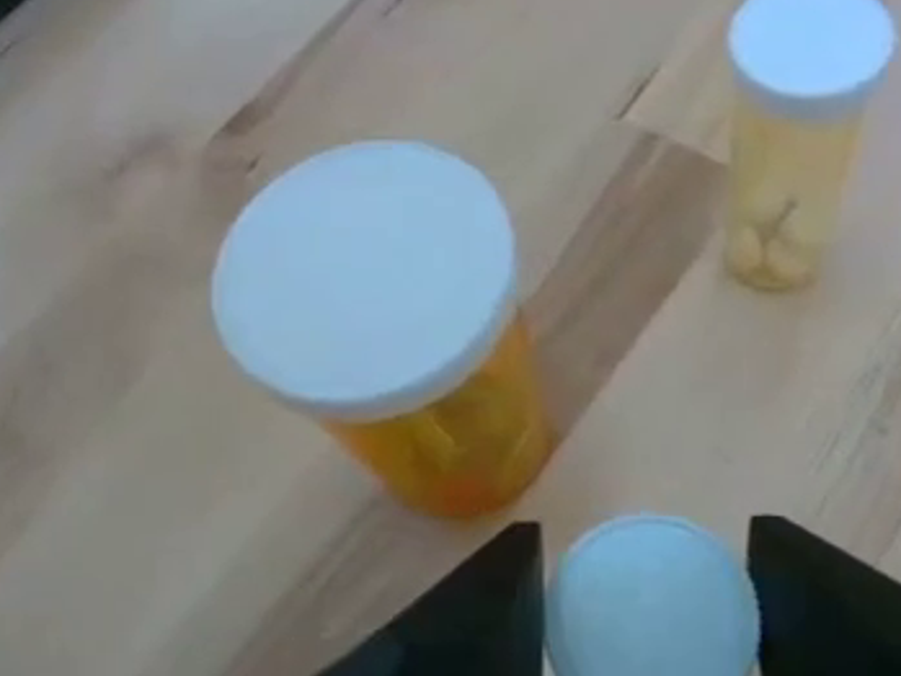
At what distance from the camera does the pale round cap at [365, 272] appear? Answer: about 12.1 centimetres
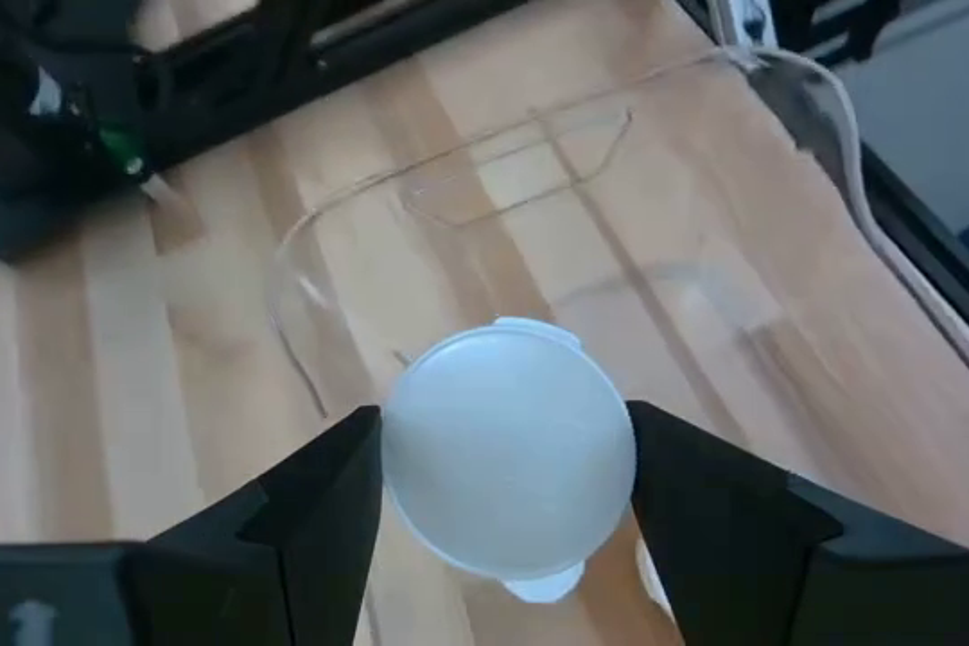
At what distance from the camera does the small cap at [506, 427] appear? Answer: about 10.0 centimetres
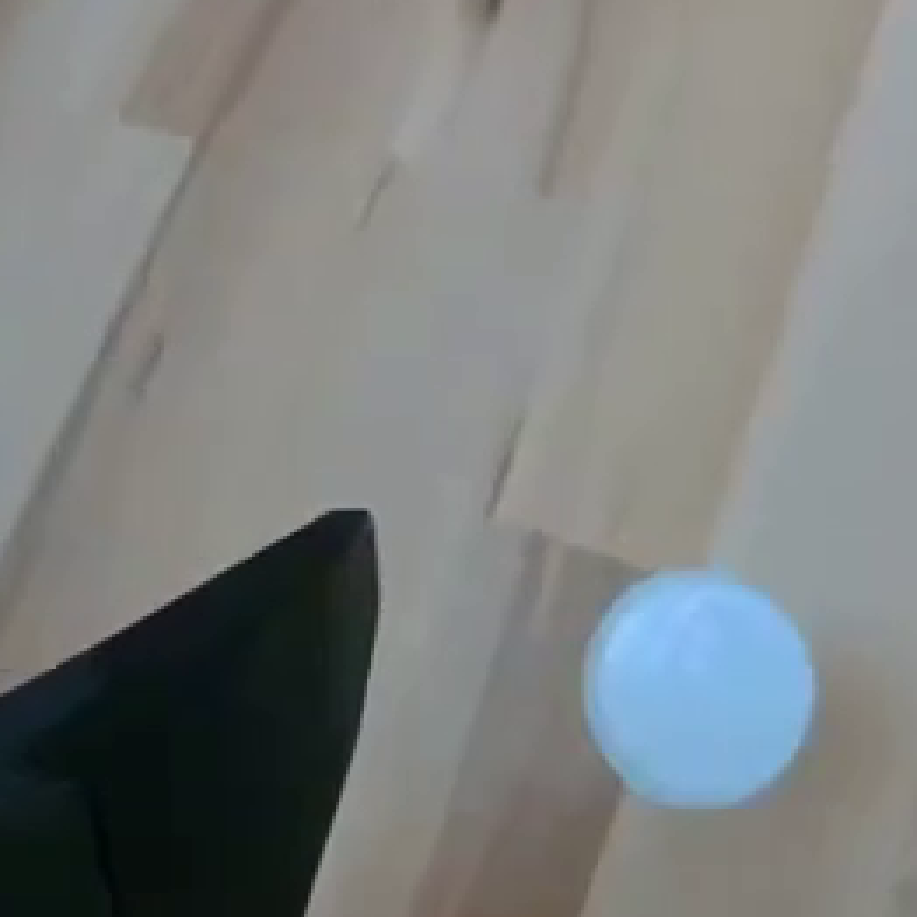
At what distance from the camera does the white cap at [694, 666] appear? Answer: about 12.8 centimetres
